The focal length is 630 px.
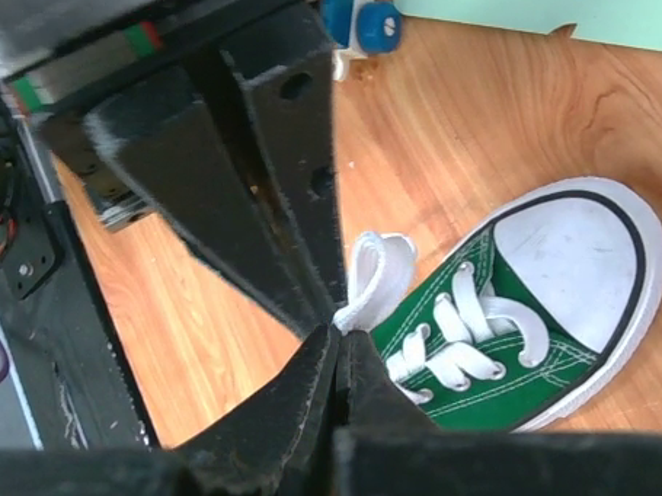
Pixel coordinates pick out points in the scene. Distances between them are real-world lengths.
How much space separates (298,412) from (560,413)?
8.73 inches

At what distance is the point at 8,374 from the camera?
0.556 metres

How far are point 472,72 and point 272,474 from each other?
298mm

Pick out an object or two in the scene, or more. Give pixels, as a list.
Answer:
- lace (364, 280)

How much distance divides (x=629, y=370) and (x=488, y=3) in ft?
0.642

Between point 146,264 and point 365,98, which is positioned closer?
point 365,98

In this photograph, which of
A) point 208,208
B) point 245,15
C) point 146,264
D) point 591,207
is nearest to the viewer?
point 245,15

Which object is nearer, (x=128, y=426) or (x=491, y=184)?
(x=491, y=184)

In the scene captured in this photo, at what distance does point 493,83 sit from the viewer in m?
0.320

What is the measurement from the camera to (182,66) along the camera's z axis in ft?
0.413

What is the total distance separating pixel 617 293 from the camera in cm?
24.9

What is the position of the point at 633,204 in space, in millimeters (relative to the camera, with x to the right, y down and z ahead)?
(125, -18, 250)

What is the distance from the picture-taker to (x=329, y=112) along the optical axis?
143 millimetres

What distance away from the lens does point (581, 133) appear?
0.968ft

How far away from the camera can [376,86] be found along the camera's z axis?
1.183 ft

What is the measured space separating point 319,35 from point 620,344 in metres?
0.197

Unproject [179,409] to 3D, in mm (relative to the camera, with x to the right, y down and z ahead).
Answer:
(-106, 114, 445)

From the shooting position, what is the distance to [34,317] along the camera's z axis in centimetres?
53.9
